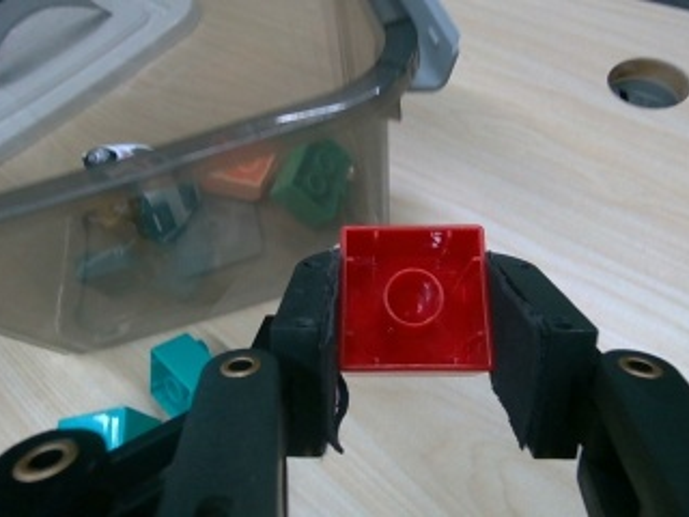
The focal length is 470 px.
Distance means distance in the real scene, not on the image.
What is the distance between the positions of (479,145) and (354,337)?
0.22 meters

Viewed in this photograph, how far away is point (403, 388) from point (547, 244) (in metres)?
0.11

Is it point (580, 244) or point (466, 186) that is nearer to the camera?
point (580, 244)

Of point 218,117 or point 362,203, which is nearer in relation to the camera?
point 362,203

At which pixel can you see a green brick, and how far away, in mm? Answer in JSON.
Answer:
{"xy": [315, 182], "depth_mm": 179}

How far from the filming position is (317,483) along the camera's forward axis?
20.8cm

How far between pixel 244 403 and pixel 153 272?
15.3 cm

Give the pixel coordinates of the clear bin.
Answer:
(13, 276)

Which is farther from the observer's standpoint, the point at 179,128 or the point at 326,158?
the point at 179,128

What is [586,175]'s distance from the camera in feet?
0.87

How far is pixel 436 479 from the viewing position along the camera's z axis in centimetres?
19.9

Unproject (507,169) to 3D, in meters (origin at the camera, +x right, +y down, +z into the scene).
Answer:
(0.098, -0.054, 0.276)

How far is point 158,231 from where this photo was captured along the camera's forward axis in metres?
0.18

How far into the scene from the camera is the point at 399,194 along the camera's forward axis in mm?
281

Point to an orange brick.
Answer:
(244, 171)

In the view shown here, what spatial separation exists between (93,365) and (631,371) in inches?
10.46

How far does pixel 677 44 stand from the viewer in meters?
0.30

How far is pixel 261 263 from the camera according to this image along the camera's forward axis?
0.721ft

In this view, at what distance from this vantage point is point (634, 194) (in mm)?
252

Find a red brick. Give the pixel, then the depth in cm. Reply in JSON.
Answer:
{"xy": [414, 313], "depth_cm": 10.4}

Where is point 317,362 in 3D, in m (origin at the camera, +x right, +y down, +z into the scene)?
(-0.004, 0.017, 0.077)
